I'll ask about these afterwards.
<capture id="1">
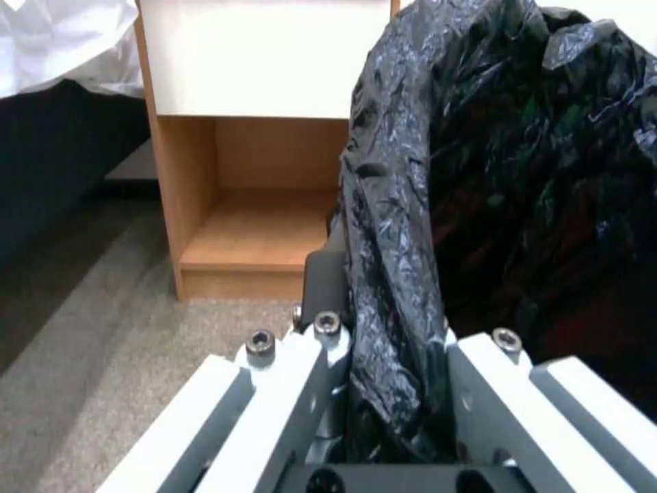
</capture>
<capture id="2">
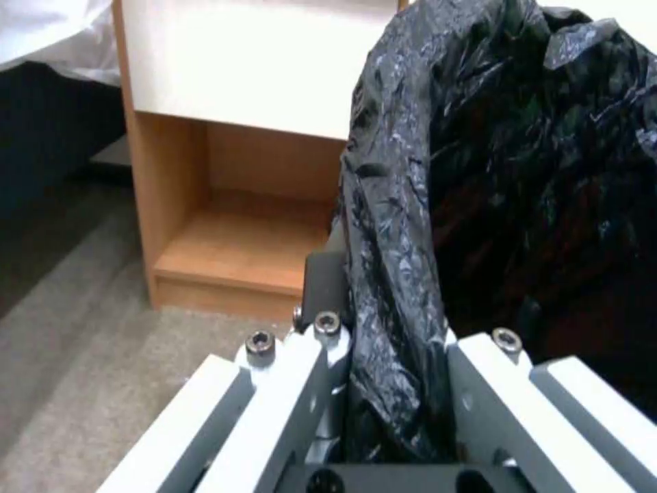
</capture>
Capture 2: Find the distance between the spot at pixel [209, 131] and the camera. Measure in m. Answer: 0.797 m
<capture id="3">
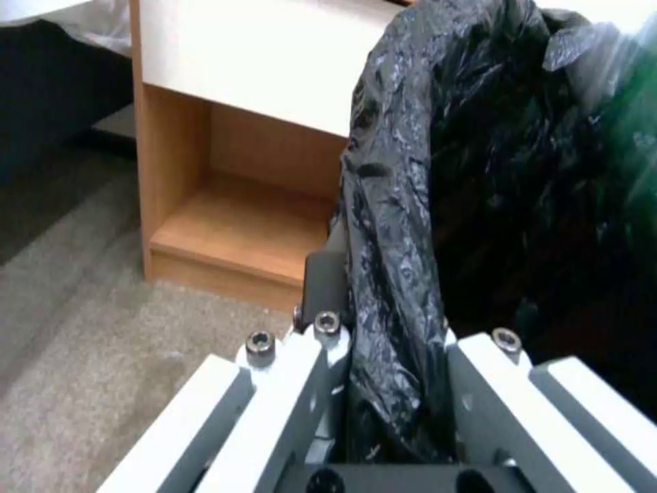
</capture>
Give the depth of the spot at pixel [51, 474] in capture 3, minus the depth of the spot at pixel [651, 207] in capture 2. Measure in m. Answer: 0.218 m
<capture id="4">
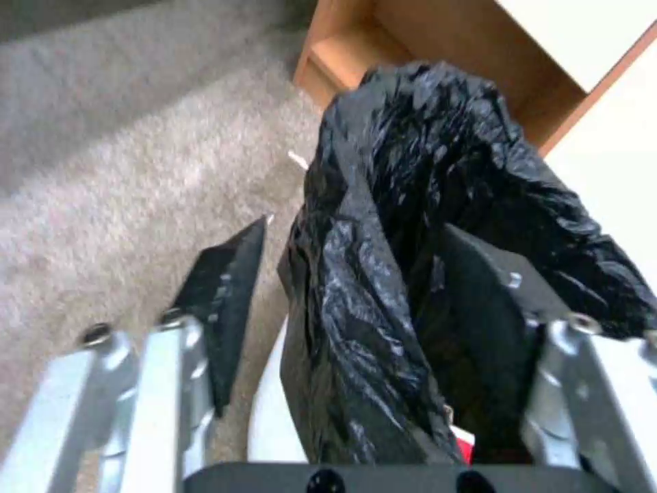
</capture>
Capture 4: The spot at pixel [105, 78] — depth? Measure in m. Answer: 0.461 m
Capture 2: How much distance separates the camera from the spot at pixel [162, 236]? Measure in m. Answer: 0.614 m
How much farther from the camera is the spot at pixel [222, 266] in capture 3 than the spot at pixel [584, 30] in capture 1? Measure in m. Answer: 0.460 m
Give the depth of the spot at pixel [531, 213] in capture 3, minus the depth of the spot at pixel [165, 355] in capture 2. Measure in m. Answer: -0.362 m
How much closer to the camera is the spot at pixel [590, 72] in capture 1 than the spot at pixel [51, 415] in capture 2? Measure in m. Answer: 0.300 m
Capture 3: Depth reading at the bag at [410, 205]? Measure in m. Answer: 0.102 m
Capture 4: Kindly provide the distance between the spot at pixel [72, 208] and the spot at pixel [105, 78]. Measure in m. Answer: 0.175 m
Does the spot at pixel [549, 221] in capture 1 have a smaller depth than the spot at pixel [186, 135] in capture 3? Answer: yes
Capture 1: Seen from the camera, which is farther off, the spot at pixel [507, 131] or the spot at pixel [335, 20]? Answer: the spot at pixel [335, 20]
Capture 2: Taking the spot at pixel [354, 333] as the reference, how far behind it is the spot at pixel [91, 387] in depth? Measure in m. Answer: 0.399 m
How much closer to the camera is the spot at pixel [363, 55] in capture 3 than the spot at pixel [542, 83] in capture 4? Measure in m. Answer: 0.238 m
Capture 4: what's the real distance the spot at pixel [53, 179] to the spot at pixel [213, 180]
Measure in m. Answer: 0.176 m
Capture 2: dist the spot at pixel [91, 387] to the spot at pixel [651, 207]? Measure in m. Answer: 0.636 m
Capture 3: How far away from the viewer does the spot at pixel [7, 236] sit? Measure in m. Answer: 0.628 m
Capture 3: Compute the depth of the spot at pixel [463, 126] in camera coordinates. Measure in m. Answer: 0.164 m
